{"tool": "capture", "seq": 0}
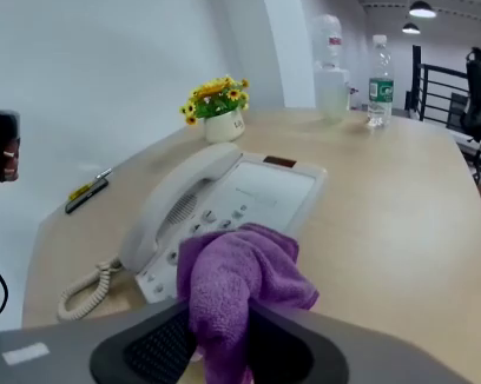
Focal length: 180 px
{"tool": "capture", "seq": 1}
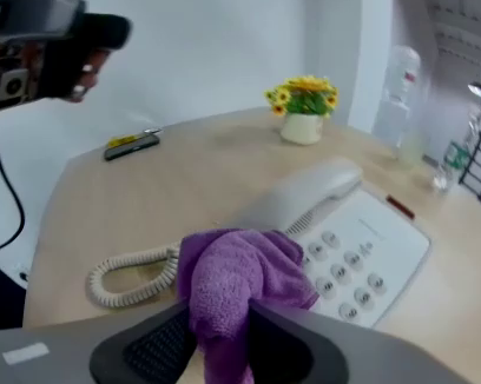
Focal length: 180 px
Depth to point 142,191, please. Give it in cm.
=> 31.0 cm
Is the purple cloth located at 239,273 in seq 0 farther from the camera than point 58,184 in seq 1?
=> nope
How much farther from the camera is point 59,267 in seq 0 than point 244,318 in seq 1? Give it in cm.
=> 14.9 cm
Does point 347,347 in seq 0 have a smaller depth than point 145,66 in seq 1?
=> yep
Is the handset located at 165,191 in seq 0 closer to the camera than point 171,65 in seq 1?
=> yep
